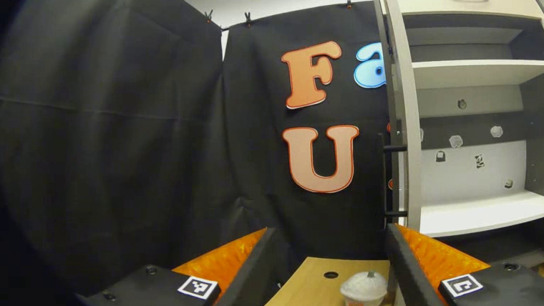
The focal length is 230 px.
Question: Quick one: the point at <192, 271> or the point at <162, 246>, which is farther out from the camera?
[1] the point at <192, 271> [2] the point at <162, 246>
Answer: 2

Question: Let me know the depth of the point at <315, 56>.
[1] 86.4 centimeters [2] 55.6 centimeters
Answer: 1

Question: From the viewpoint of this shot, is the point at <275, 116> under 40 centimeters away?
[1] Yes [2] No
Answer: 2

